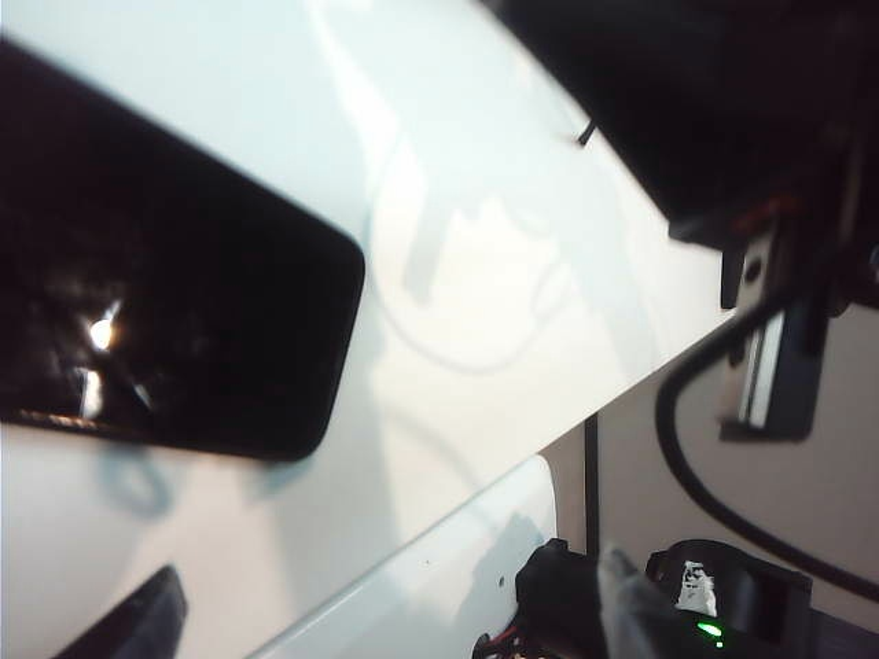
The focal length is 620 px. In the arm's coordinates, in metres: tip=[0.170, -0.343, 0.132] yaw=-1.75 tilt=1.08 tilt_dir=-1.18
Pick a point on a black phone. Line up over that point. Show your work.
Black phone: at (179, 302)
Where the gripper would land: (47, 475)
Error right in the image ≈ 0.025 m
Error up in the image ≈ 0.043 m
Image right, in the arm's axes = (cos(yaw), sin(yaw)) = (cos(-1.75), sin(-1.75)) = (-0.178, -0.984)
Image up, in the arm's axes = (-sin(yaw), cos(yaw)) = (0.984, -0.178)
Move = error right × image right + error up × image up = 0.025 × (-0.178, -0.984) + 0.043 × (0.984, -0.178) = (0.038, -0.032) m
New position = tip + move = (0.170, -0.343) + (0.038, -0.032) = (0.208, -0.375) m
Length of the move = √(0.038² + (-0.032)²) = 0.050 m
Already lined up (within 0.02 m)? 0.050 ≥ 0.02, so no
